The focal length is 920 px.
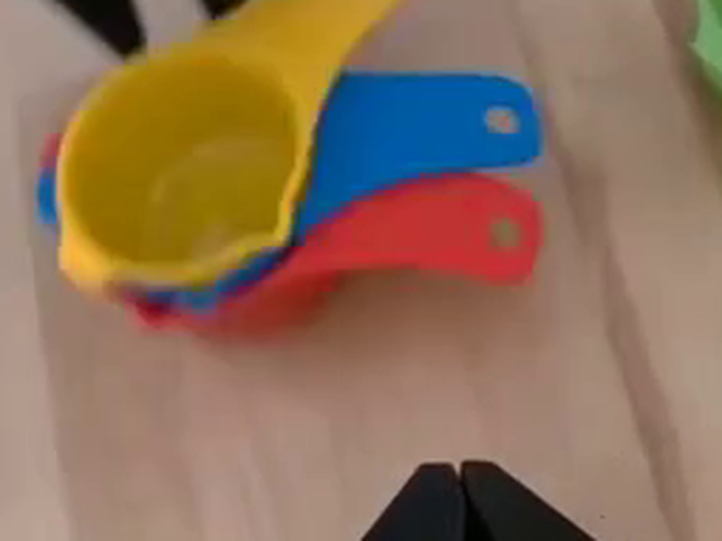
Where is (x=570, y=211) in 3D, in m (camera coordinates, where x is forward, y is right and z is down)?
(0.302, 0.069, -0.019)

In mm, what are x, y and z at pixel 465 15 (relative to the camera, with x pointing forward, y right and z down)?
(335, 38, -90)

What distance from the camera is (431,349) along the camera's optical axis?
29.5cm

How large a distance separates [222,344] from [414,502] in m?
0.22

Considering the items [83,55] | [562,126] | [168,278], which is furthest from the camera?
[83,55]

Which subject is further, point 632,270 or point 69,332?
point 69,332

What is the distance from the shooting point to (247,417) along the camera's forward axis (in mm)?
299

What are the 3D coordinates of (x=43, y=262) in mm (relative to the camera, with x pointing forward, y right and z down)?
(335, -114, -3)

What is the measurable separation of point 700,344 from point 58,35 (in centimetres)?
26.5

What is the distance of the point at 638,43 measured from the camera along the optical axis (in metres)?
0.32

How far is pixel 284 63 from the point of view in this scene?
0.864ft

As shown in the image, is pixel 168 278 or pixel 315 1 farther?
pixel 315 1

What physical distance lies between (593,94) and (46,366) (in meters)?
0.21

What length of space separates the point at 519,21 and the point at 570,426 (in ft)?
0.47

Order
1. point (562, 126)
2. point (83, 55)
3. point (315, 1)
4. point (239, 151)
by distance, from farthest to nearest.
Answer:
point (83, 55) → point (562, 126) → point (239, 151) → point (315, 1)

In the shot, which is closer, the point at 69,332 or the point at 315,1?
the point at 315,1

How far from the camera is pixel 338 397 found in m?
0.30

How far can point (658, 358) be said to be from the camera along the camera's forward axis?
0.919ft

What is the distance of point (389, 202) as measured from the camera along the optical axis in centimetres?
25.2

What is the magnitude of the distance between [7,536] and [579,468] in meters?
0.19

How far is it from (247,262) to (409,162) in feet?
0.17

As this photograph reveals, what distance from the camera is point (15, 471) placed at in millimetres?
309

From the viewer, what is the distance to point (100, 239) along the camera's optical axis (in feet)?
0.90
